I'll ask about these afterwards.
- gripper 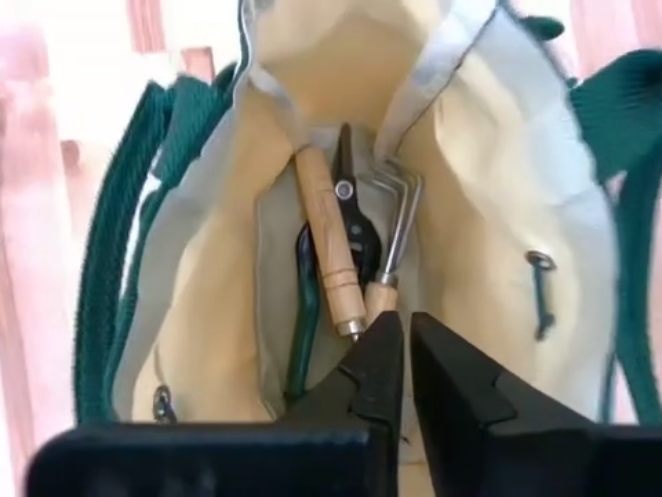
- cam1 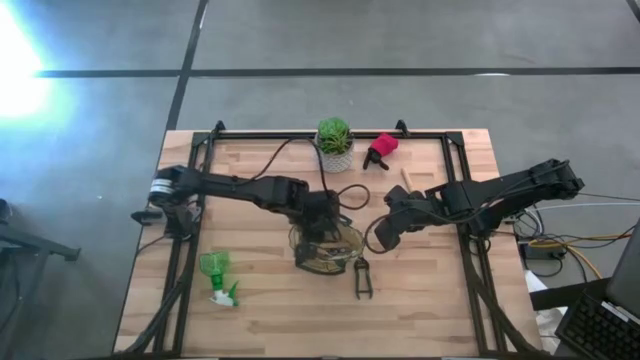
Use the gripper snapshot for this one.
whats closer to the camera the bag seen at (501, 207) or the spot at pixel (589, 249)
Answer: The spot at pixel (589, 249)
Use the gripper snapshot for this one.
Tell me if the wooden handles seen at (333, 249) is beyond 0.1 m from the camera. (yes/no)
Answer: Yes
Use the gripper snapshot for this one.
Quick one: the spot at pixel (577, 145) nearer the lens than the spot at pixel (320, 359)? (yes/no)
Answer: Yes
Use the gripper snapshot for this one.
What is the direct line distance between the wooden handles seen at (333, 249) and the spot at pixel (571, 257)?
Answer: 0.117 m
